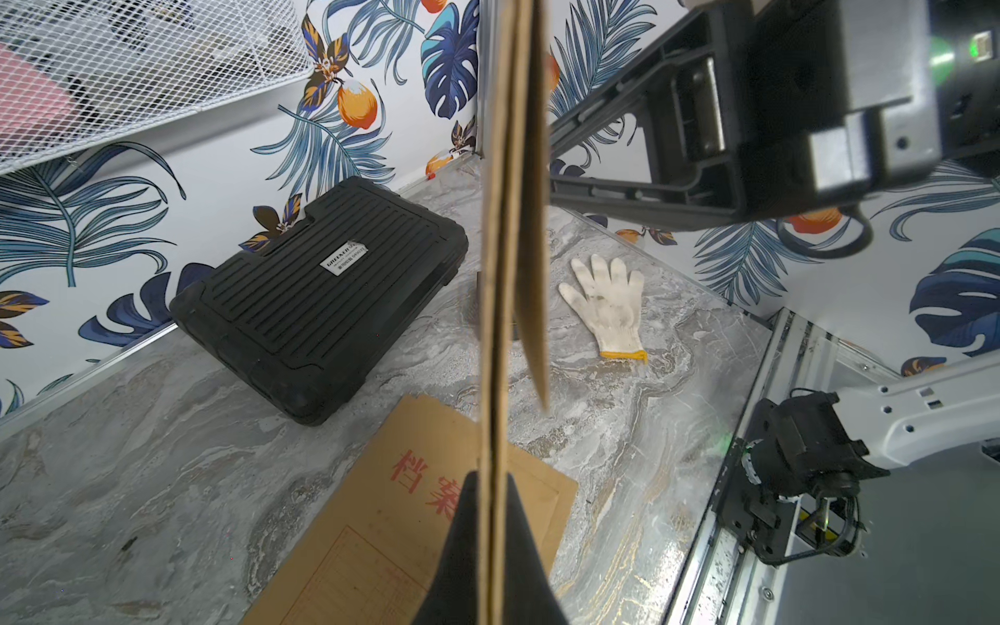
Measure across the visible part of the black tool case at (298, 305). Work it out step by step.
Real size ≈ 36.0 cm
Edge pixels: (238, 376), (394, 193)
Apparent size = √((394 − 238)² + (376 − 193)²) = 240 px
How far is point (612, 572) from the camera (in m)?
0.390
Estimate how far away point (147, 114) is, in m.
0.312
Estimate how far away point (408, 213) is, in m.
0.610
